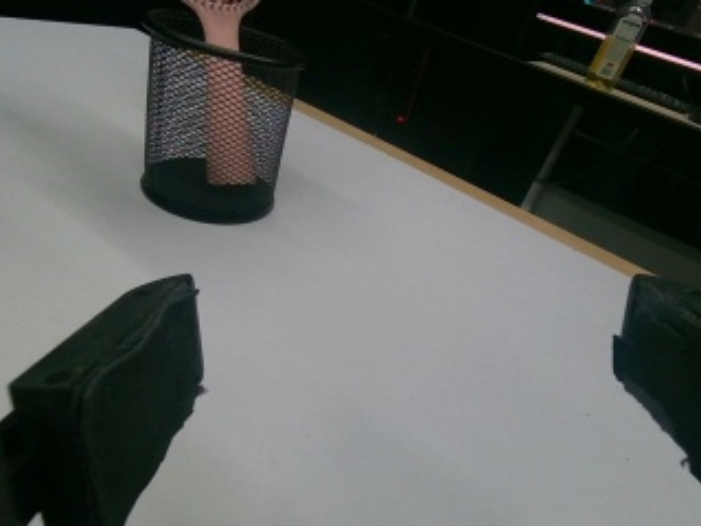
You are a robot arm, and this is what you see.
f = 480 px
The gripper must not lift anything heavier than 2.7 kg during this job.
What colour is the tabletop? White
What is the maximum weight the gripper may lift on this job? 2.7 kg
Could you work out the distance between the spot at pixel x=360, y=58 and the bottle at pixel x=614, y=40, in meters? 0.977
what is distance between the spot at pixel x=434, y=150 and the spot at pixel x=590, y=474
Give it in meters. 1.749
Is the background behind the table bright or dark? Mostly dark
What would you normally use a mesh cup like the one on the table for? Holding pens and pencils
